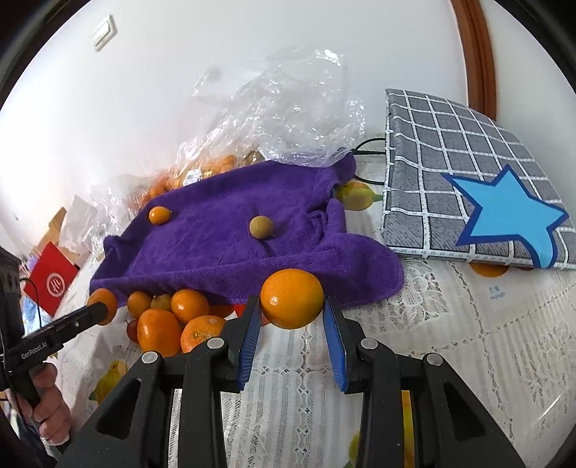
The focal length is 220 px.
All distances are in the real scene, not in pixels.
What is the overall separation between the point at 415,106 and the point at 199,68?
430 mm

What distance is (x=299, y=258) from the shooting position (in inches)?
5.78

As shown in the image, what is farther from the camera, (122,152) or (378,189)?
(122,152)

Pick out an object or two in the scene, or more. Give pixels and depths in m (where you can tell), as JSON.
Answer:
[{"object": "grey checked pouch", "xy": [467, 172], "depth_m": 0.187}, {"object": "smaller orange", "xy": [292, 298], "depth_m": 0.110}, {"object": "red box", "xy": [50, 279]}]

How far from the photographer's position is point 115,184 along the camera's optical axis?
35.1 cm

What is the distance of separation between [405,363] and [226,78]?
52.0cm

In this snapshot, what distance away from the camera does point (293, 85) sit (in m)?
0.220

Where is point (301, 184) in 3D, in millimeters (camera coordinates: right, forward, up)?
(12, 287, 80)

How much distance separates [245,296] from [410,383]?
13.7 centimetres

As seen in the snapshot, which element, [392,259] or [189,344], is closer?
[189,344]

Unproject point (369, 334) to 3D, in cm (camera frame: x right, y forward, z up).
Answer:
(5.0, 13.1, -5.9)

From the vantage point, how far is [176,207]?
1.152 ft

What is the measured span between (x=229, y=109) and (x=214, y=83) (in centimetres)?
8.2

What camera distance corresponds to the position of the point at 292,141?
30.3 cm

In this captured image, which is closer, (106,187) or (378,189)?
(378,189)

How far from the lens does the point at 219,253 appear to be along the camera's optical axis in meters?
0.230

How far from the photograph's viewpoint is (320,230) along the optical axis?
0.208 m

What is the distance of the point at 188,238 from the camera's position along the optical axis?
274 millimetres
